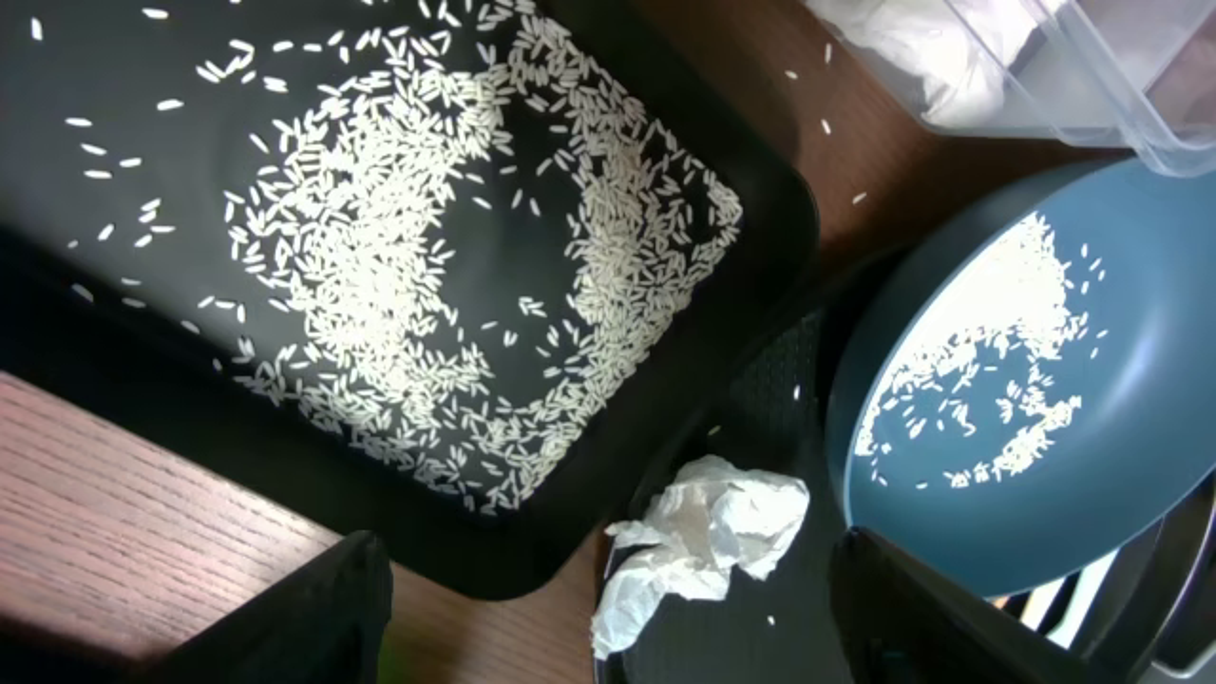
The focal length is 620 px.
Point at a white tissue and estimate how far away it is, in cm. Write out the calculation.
Position in the image: (724, 519)
Endpoints: (610, 579), (802, 483)
Span in the image = √((802 − 610)² + (579 − 483)²) = 215 px
Physical span ≈ 8.7 cm
Distance = focal length × physical span ÷ span in the image = 620 × 8.7 ÷ 215 = 25.1 cm
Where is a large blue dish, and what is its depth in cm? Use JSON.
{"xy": [1007, 534], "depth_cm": 30.1}
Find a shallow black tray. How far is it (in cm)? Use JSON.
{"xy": [116, 360], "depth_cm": 19.5}
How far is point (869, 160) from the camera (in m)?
0.25
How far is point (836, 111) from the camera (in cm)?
24.2
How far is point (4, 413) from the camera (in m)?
0.20
